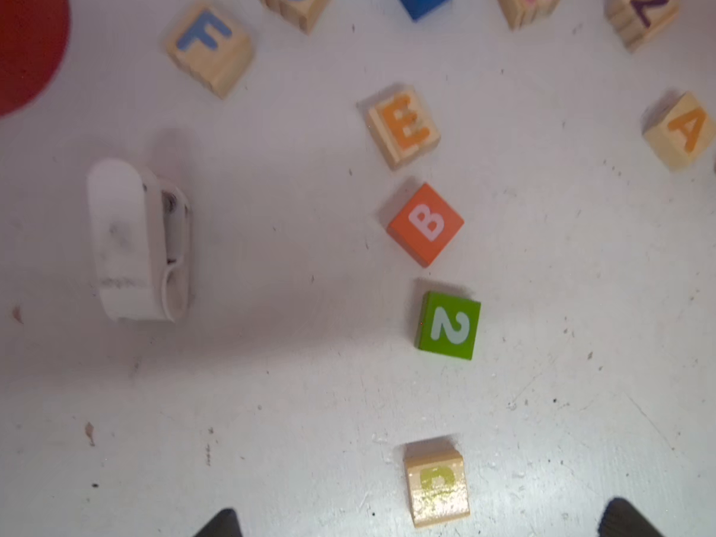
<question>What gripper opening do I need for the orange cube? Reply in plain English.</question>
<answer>It's about 29 mm across.</answer>
